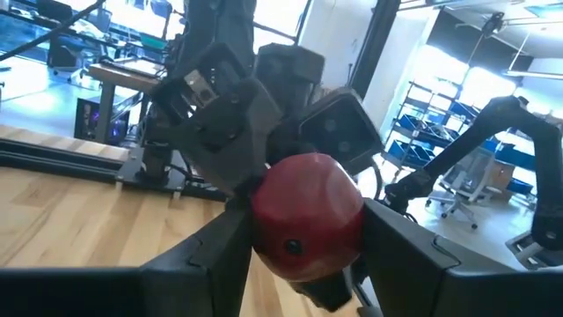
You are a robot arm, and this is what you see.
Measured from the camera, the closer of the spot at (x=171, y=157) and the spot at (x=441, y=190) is the spot at (x=171, y=157).
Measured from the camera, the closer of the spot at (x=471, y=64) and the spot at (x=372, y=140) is the spot at (x=372, y=140).
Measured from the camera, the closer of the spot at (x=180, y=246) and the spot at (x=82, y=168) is the spot at (x=180, y=246).
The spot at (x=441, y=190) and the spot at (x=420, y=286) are four thousand nine hundred sixty-three millimetres apart.
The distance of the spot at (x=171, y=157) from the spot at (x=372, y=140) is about four hundred seventy-three millimetres.
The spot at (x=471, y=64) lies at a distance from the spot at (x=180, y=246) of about six thousand fifty-three millimetres.
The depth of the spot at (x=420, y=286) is sixty-five millimetres.
